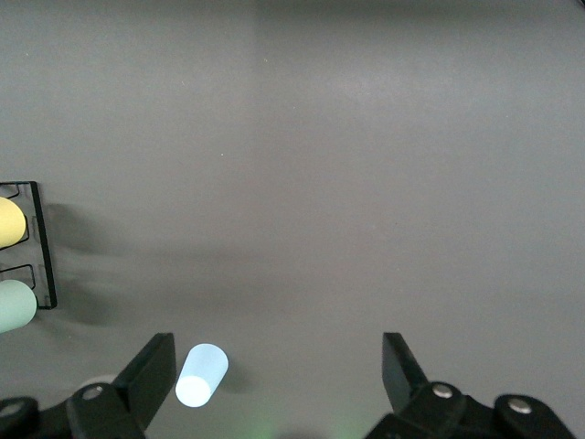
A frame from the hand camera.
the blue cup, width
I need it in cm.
6.5 centimetres.

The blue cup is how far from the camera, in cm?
56.5 centimetres.

